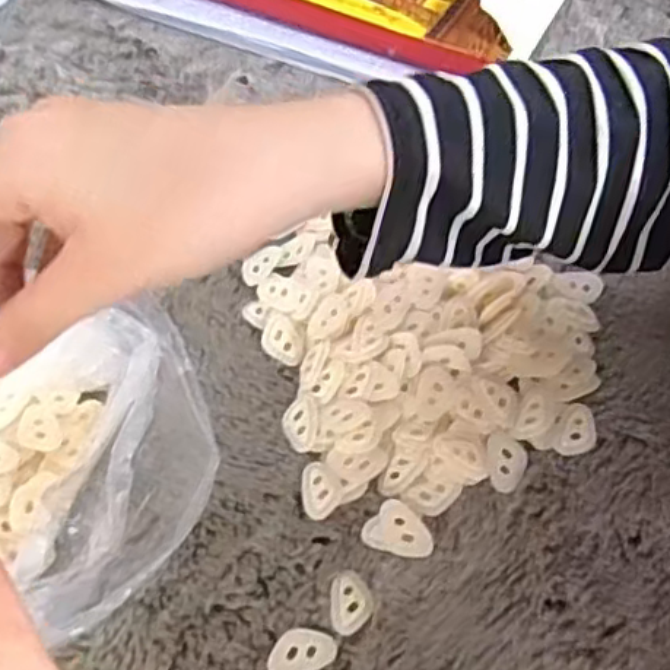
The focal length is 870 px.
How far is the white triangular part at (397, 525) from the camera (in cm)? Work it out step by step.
Edges: (360, 535), (432, 536)
Physical size ≈ 2.9 cm
Size in the image = √((432 - 360)² + (536 - 535)²) = 72 px
Distance from the camera = focal length · physical size / size in the image = 870 · 2.9 / 72 = 35.0 cm
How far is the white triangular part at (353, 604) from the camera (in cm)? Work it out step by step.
Edges: (350, 571), (350, 637)
Physical size ≈ 2.6 cm
Size in the image = 637 - 571 = 66 px
Distance from the camera = focal length · physical size / size in the image = 870 · 2.6 / 66 = 34.3 cm
